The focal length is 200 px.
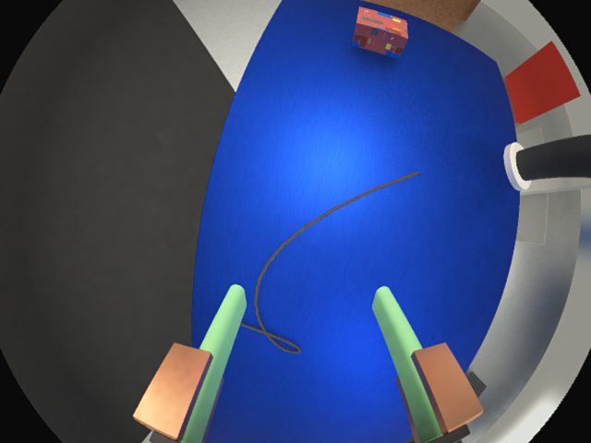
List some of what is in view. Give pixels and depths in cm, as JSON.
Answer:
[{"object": "box", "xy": [379, 32], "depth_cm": 17.9}]

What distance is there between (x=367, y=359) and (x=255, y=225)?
256mm

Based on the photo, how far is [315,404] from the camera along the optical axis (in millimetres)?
244

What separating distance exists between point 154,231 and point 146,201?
0.10 metres

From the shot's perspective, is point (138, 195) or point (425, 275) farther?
point (138, 195)

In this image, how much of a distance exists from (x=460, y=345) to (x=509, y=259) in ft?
0.59

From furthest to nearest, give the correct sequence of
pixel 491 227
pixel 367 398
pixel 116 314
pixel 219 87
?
1. pixel 219 87
2. pixel 116 314
3. pixel 367 398
4. pixel 491 227

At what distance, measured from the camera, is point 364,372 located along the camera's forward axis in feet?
0.78

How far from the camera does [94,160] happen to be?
0.25 meters

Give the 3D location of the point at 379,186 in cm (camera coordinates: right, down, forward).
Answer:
(10.3, -4.2, 22.7)

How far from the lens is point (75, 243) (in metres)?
0.23

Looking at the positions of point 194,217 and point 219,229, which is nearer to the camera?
point 219,229

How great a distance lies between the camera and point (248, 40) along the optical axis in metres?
1.12

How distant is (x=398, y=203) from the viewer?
229 millimetres

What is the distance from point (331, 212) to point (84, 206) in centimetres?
48.6

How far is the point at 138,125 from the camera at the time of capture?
1.148ft

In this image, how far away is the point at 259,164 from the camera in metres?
0.24

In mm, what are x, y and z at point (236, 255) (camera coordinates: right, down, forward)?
(-76, 44, 249)
